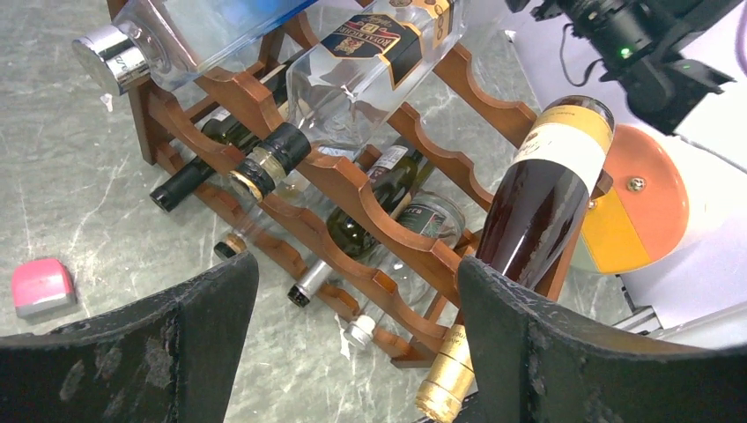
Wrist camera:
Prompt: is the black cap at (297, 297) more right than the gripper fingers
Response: no

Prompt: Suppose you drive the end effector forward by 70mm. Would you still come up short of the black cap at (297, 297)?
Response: yes

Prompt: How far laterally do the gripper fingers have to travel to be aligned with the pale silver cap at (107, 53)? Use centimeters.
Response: 14cm to the left

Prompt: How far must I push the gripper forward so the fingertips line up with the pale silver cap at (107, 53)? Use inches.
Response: 5in

